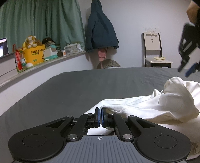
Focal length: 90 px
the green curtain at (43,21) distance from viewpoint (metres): 1.15
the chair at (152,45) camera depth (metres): 1.43
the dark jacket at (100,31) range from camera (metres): 1.28
